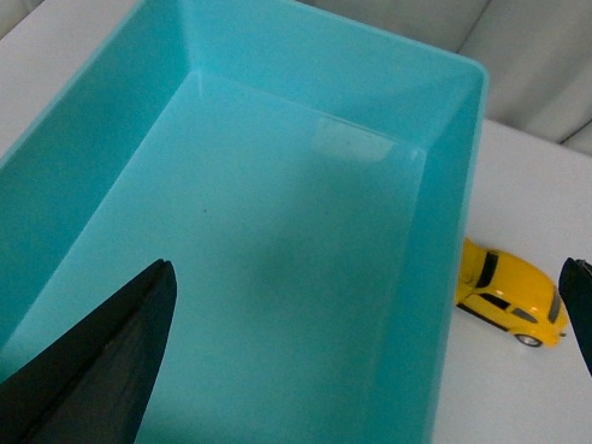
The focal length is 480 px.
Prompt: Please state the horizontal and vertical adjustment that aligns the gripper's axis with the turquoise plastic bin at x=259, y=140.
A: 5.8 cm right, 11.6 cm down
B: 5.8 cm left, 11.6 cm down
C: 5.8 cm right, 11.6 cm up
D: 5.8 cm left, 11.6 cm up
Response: B

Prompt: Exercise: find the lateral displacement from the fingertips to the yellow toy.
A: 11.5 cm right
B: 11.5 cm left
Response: A

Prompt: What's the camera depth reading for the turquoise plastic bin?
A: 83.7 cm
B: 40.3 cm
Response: B

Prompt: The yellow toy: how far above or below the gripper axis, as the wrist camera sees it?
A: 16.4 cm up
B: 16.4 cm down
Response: B

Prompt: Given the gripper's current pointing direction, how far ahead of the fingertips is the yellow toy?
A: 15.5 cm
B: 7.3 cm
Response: A

